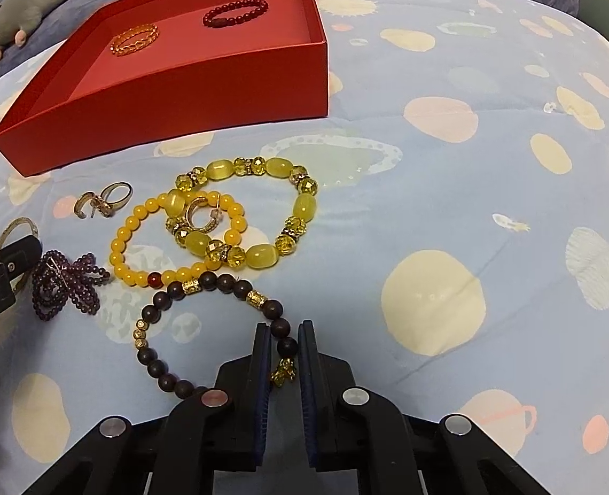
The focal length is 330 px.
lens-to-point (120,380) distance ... 12.2 cm.
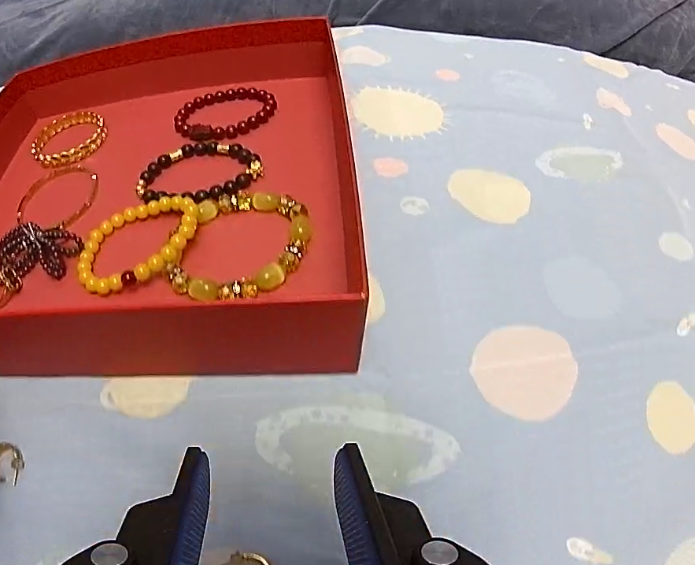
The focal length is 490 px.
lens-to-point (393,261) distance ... 22.8 cm.
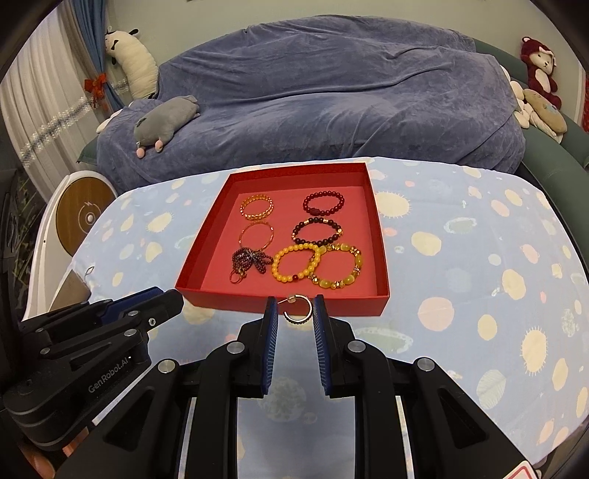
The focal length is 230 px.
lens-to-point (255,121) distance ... 84.0 cm.
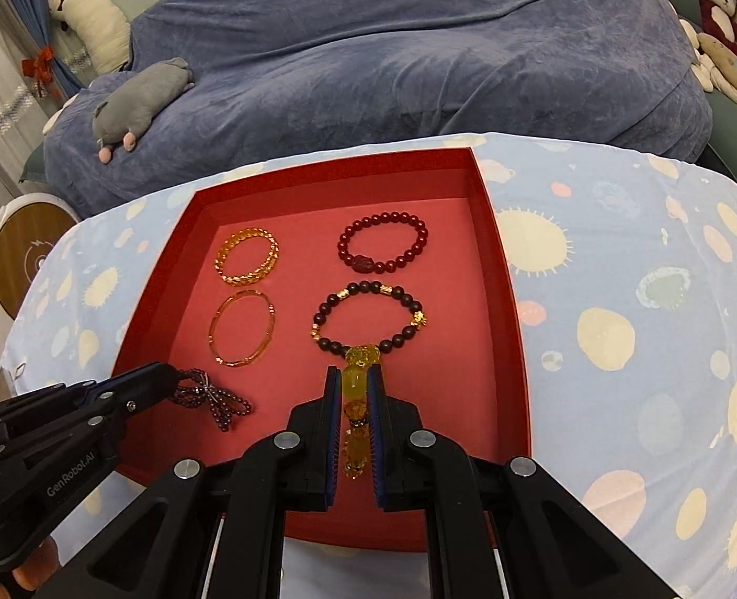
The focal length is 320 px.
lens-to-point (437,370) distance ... 18.2 cm.
